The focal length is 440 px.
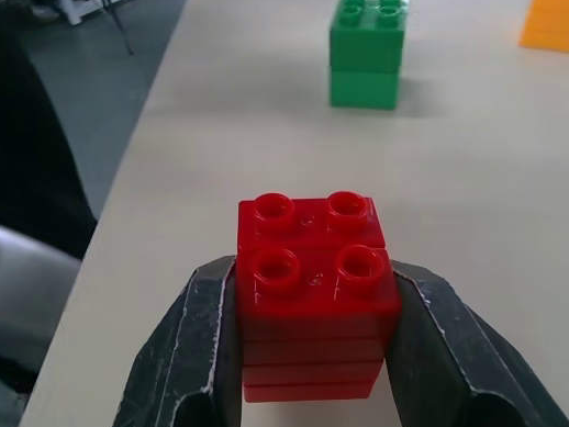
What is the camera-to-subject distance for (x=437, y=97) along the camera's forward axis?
0.675ft

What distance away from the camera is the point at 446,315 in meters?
0.07

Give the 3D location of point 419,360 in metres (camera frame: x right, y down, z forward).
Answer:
(0.022, 0.024, 0.071)

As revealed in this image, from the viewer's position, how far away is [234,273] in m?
0.08

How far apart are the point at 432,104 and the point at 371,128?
0.03m

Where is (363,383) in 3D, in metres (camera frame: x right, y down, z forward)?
(0.018, 0.039, 0.099)

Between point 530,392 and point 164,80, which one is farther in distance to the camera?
point 164,80

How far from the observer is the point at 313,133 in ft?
0.63

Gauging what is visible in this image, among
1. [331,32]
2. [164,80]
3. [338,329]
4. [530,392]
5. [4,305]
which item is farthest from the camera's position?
[4,305]

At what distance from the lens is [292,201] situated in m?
0.10

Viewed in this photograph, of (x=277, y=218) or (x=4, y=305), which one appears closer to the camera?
(x=277, y=218)

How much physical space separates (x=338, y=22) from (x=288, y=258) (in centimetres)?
13.6

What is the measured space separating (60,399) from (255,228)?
8.0 centimetres

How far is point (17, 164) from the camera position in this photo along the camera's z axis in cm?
77.1

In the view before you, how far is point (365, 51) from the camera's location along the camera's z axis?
18.3 centimetres

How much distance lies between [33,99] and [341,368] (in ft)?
2.92

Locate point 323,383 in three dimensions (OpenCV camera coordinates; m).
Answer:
(0.009, 0.037, 0.094)

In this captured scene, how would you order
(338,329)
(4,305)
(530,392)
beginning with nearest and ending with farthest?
(530,392)
(338,329)
(4,305)

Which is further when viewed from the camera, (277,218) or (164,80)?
(164,80)

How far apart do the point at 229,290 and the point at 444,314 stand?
0.04 meters

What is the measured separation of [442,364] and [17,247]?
38.5 centimetres

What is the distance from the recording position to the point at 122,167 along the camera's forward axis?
186 mm

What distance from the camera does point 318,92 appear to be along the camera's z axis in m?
0.21
